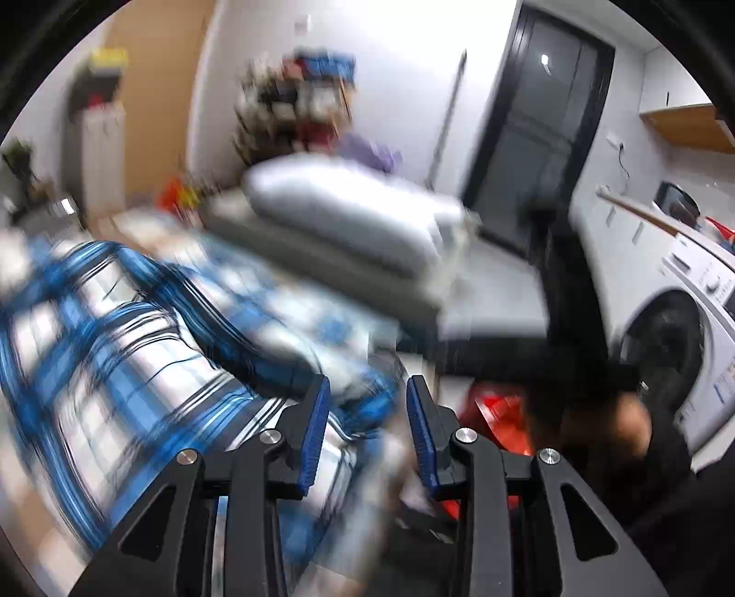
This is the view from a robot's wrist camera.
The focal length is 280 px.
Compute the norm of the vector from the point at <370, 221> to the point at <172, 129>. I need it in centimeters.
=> 216.9 centimeters.
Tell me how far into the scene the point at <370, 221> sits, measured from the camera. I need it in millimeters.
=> 311 millimeters.
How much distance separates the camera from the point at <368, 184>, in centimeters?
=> 34.6 centimeters.
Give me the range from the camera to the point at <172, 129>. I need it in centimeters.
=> 133.8 centimeters.
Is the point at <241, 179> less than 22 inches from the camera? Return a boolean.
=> False
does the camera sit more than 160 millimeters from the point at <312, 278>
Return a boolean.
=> True
